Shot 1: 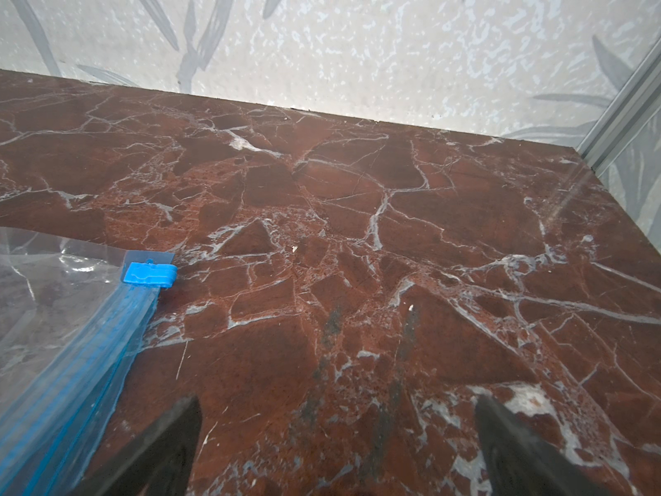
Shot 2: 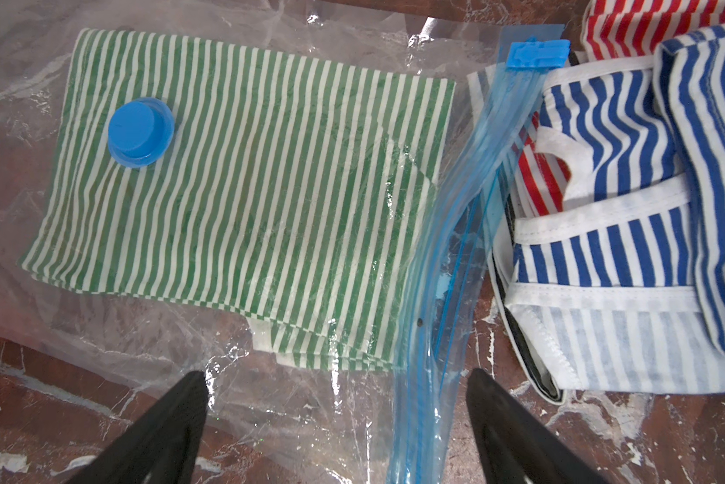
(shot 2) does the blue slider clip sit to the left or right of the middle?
Right
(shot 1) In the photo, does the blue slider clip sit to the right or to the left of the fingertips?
Left
